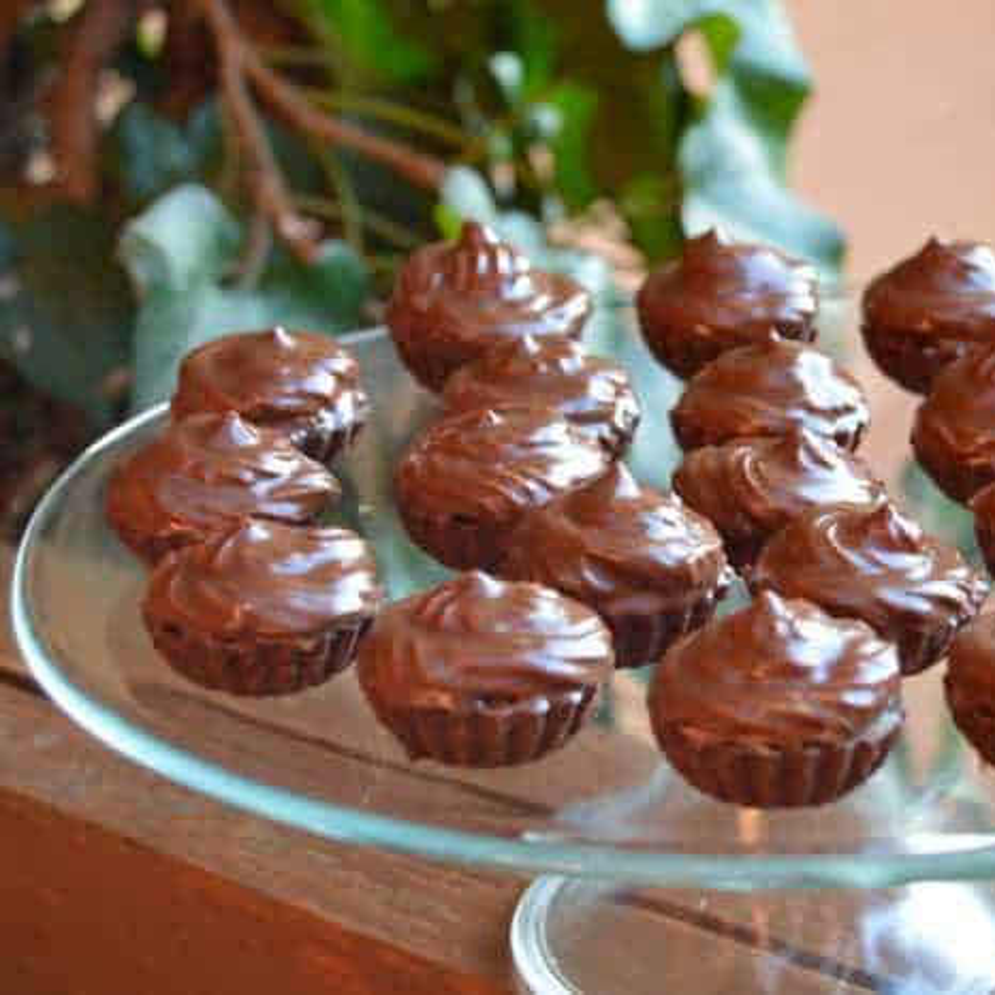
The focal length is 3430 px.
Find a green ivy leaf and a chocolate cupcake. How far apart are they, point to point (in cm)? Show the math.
Green ivy leaf: at (201, 293), depth ≈ 90.5 cm
Chocolate cupcake: at (485, 671), depth ≈ 61.7 cm
Offset in the image plane ≈ 12.9 cm
Depth offset = 90.5 − 61.7 = 28.8 cm
Total distance = √(offset in the image plane² + depth offset²) = √(12.9² + 28.8²) = 31.6 cm
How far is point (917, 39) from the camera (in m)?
1.347
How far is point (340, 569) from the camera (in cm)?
65.9
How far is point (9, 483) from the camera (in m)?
1.102
